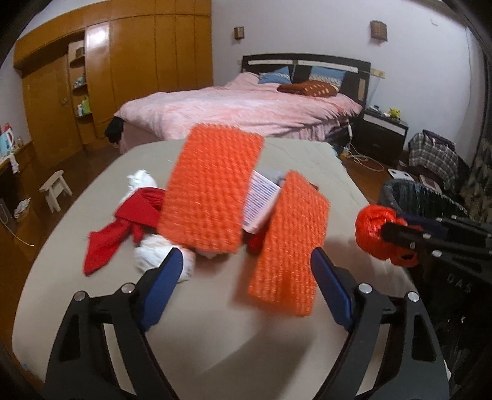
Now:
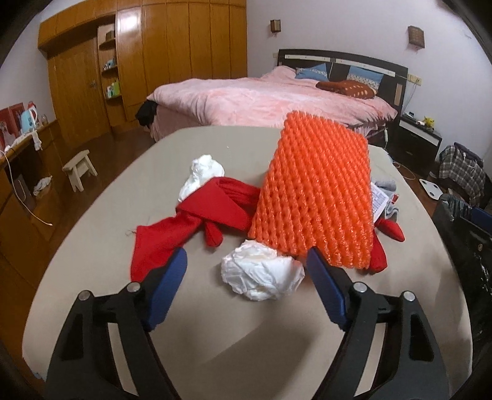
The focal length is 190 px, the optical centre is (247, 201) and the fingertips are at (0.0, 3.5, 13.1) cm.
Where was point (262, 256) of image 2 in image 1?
[156, 244]
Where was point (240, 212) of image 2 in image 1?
[156, 213]
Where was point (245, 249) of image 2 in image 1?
[147, 240]
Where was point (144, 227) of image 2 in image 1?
[95, 232]
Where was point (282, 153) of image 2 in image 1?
[180, 162]
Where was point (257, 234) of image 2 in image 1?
[160, 229]
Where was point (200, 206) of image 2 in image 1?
[129, 212]
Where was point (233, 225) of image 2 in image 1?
[151, 224]
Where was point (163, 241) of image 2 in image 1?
[104, 241]
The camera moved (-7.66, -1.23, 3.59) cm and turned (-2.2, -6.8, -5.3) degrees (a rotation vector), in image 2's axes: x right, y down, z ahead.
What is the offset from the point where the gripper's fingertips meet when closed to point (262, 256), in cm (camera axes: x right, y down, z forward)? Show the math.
Match in image 1: (156, 244)
Lens distortion: too large to triangulate
Depth ≈ 12.9 cm
Right of the camera ≈ 1.0 cm
Down from the camera ≈ 3.9 cm
Offset = (right, down, depth) - fingertips = (1.0, 3.9, 12.9) - (0.0, 3.5, 13.1) = (1.0, 0.4, -0.2) cm
Between the fingers? yes
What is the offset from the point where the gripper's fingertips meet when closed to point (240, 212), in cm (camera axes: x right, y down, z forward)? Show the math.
Match in image 1: (156, 213)
Lens distortion: too large to triangulate
Depth ≈ 18.9 cm
Right of the camera = (x - centre x) * depth / focal length = (240 - 247) * 18.9 / 190 = -0.7 cm
Down from the camera = (y - centre y) * depth / focal length = (212 - 201) * 18.9 / 190 = 1.1 cm
Offset = (right, down, depth) - fingertips = (-0.7, 1.1, 18.9) - (0.0, 3.5, 13.1) = (-0.7, -2.4, 5.8) cm
Between the fingers? no
